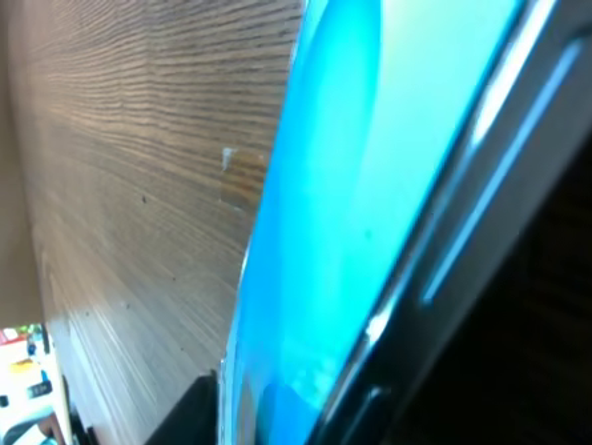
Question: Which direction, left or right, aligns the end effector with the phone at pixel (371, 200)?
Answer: Right, that's it.

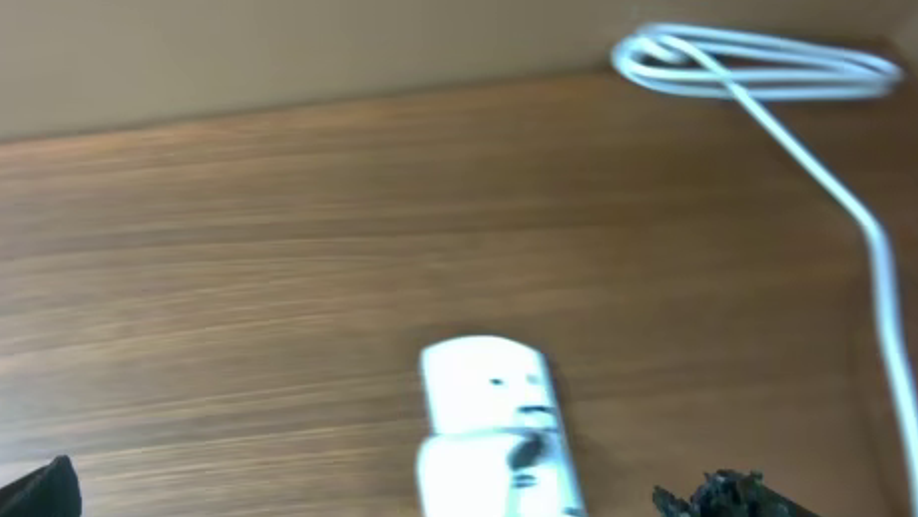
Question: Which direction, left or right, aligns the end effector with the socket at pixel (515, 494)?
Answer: Right, that's it.

